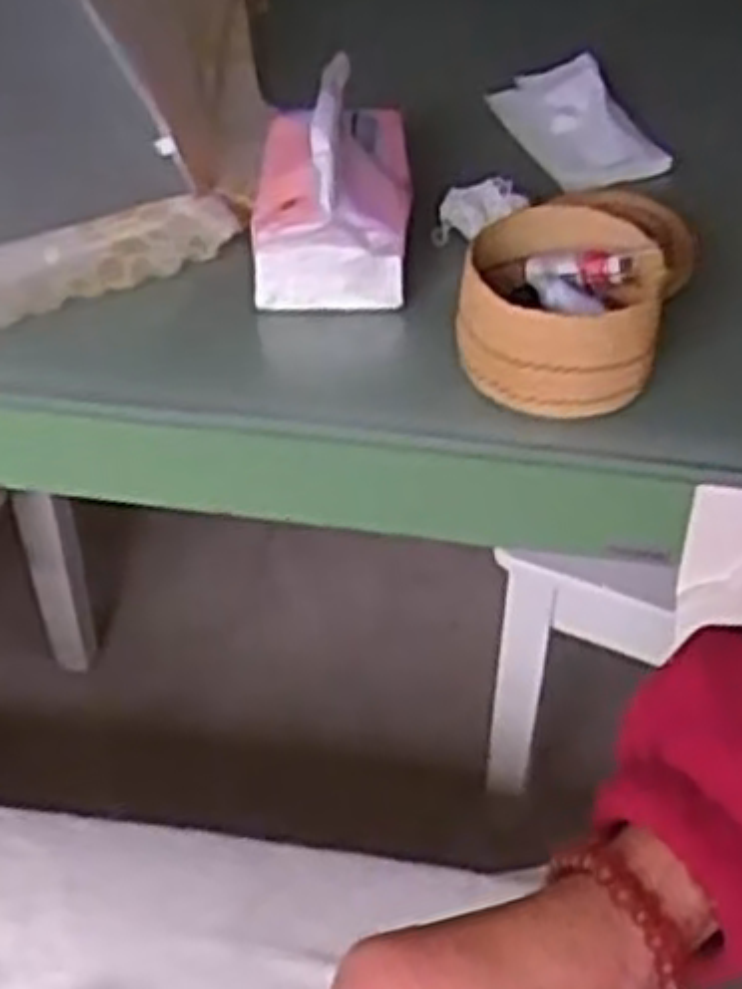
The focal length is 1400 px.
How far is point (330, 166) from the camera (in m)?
0.803
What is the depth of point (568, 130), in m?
0.991
